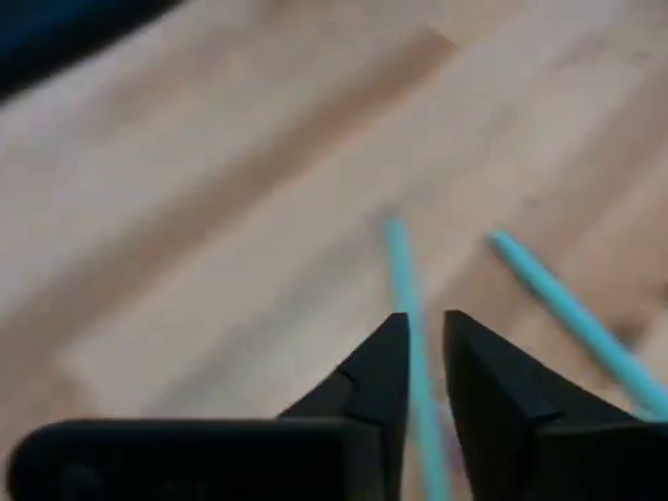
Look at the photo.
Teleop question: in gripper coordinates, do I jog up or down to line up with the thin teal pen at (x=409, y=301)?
down
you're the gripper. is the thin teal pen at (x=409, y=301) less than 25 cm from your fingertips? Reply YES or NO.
YES
